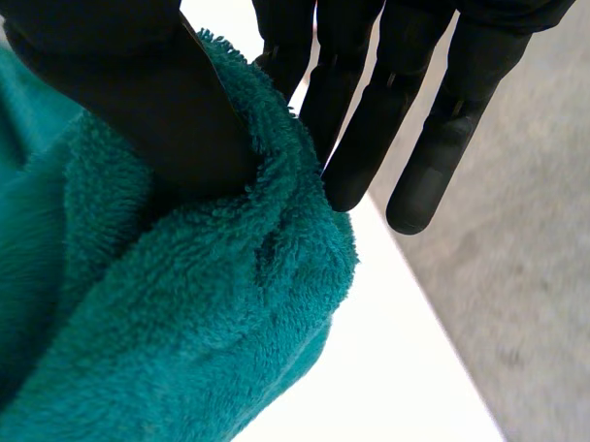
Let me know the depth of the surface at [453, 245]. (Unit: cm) 66 cm
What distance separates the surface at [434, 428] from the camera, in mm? 390 mm
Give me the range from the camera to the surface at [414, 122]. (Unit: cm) 73 cm
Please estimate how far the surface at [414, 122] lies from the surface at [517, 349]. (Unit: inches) 17 in
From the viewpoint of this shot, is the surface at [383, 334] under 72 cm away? Yes
